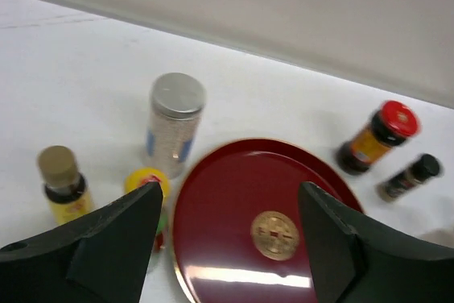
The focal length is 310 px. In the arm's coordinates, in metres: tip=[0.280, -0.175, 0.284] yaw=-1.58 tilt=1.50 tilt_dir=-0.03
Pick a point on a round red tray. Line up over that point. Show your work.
Round red tray: pixel (241, 263)
Where the gripper would land: (157, 298)
Error right in the image ≈ 0.103 m
Error up in the image ≈ 0.048 m
Image right, in the arm's axes = (cos(yaw), sin(yaw)) = (cos(-1.58), sin(-1.58)) = (-0.009, -1.000)
Image up, in the arm's axes = (-sin(yaw), cos(yaw)) = (1.000, -0.009)
Move = error right × image right + error up × image up = 0.103 × (-0.009, -1.000) + 0.048 × (1.000, -0.009) = (0.047, -0.103) m
Goal = tip + move = (0.280, -0.175) + (0.047, -0.103) = (0.327, -0.278) m
Distance to move = √(0.047² + (-0.103)²) = 0.113 m
Lined up to begin with (within 0.02 m)? 0.113 ≥ 0.02, so no
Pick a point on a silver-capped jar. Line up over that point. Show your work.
Silver-capped jar: pixel (177, 95)
Where the gripper would land: (157, 298)
Error right in the image ≈ -0.023 m (as if seen from straight overhead; perspective puts the point's pixel right of the landing spot)
Error up in the image ≈ 0.172 m
Image right, in the arm's axes = (cos(yaw), sin(yaw)) = (cos(-1.58), sin(-1.58)) = (-0.009, -1.000)
Image up, in the arm's axes = (-sin(yaw), cos(yaw)) = (1.000, -0.009)
Move = error right × image right + error up × image up = -0.023 × (-0.009, -1.000) + 0.172 × (1.000, -0.009) = (0.172, 0.021) m
Goal = tip + move = (0.280, -0.175) + (0.172, 0.021) = (0.452, -0.154) m
Distance to move = √(0.172² + 0.021²) = 0.173 m
Lined up to begin with (within 0.02 m)? 0.173 ≥ 0.02, so no
